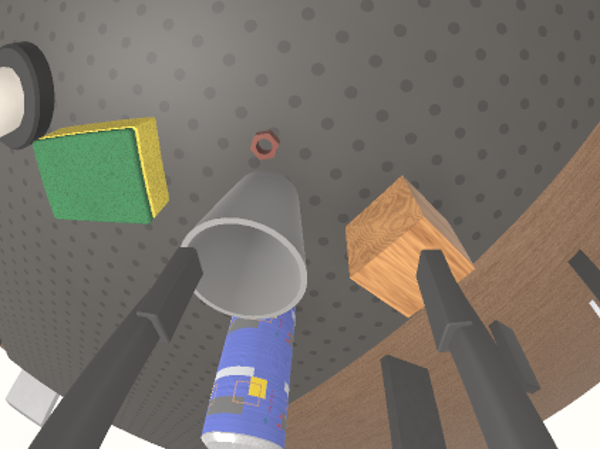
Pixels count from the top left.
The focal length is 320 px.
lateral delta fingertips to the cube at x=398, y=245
right 4.4 centimetres
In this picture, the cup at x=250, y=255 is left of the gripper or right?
left
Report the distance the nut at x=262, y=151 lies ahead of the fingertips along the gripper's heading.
10.7 centimetres
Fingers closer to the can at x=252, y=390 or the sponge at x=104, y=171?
the can
